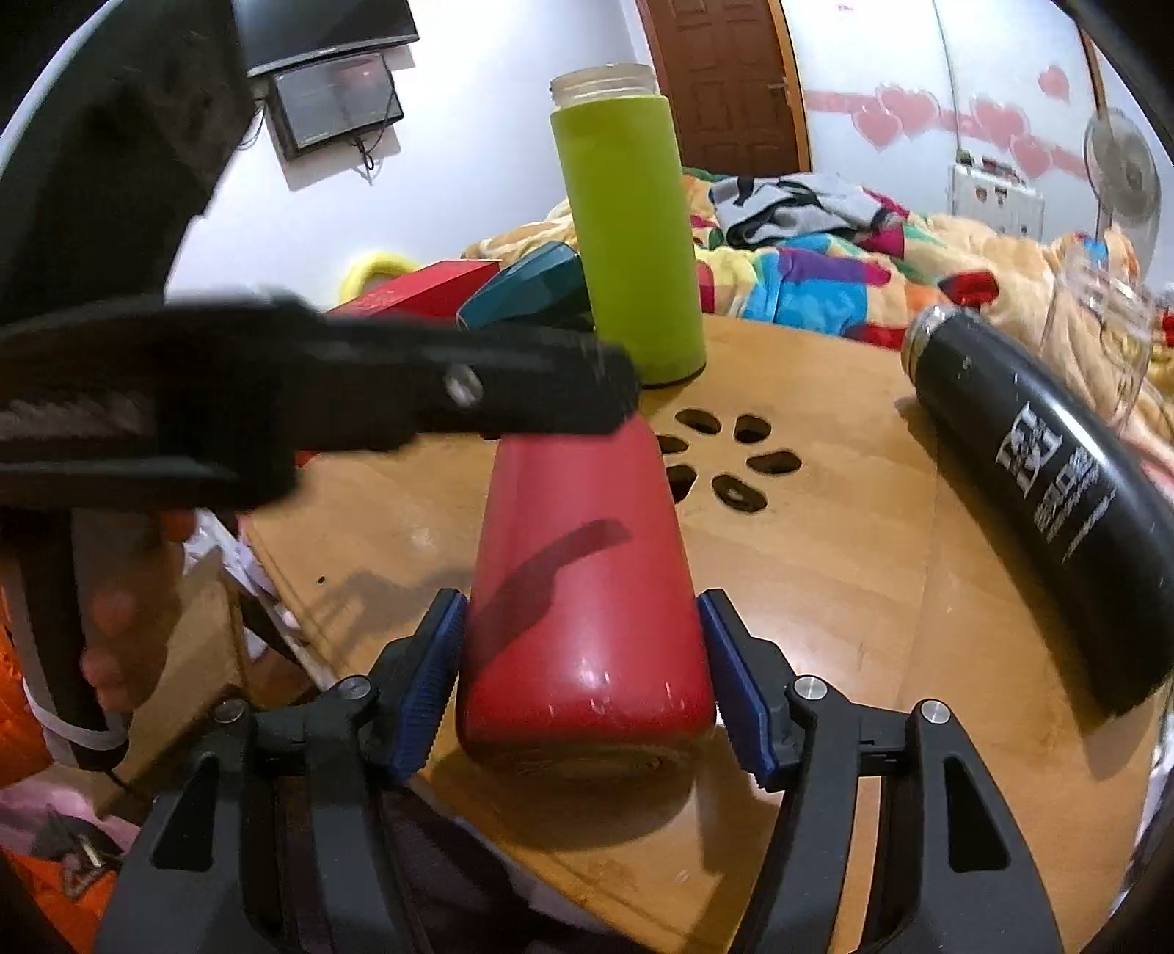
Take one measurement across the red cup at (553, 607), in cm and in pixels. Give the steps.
Physical size: about 5.3 cm
Edge pixels: (467, 622), (692, 585)
Size in pixels = sqrt((692 - 467)^2 + (622 - 585)^2) = 228 px
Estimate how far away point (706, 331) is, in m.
0.30
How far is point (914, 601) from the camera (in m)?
0.13
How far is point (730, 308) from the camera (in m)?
0.47
